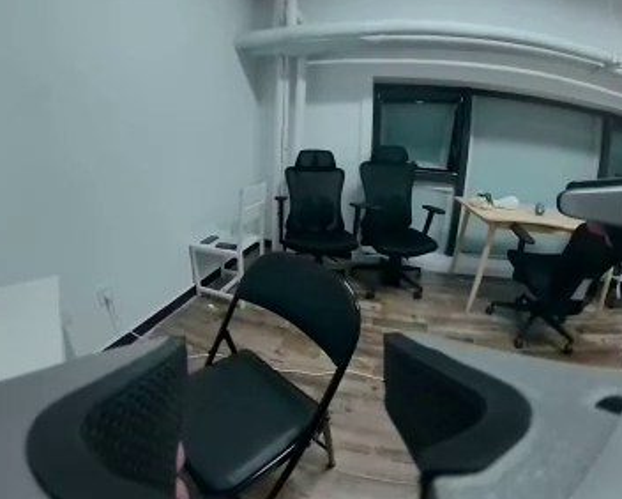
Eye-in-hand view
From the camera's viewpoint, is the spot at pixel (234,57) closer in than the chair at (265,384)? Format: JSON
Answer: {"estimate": false}
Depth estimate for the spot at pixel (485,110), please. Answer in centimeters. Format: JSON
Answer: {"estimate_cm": 227.5}
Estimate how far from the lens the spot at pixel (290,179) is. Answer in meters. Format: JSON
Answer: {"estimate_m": 2.272}
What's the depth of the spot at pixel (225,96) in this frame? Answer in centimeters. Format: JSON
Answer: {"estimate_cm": 186.0}
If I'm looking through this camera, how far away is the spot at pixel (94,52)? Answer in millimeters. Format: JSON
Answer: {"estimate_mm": 782}
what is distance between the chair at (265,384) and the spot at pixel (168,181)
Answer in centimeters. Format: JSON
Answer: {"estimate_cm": 132.1}
